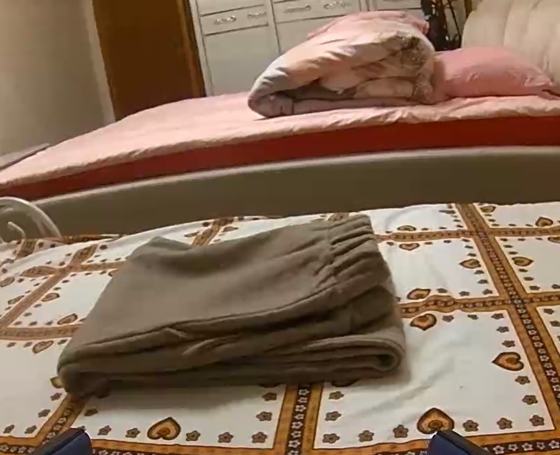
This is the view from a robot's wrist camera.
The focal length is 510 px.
- I want to know how far the larger pink bed at pixel (296,134) is from the camera. Measure in m.
- 1.35 m.
- I need to know which of the surface at (423,128) and the surface at (95,86) is farther from the camera.
- The surface at (95,86).
- Compare the depth of the surface at (36,363) and the surface at (541,232); which is closer to the camera?
- The surface at (36,363).
- How far away does the surface at (35,211) sit from the point where this was shot in m?
- 0.93 m.
- Say whether the surface at (299,71) is located less than 0.8 m from the camera that shot this. Return a boolean.
- False
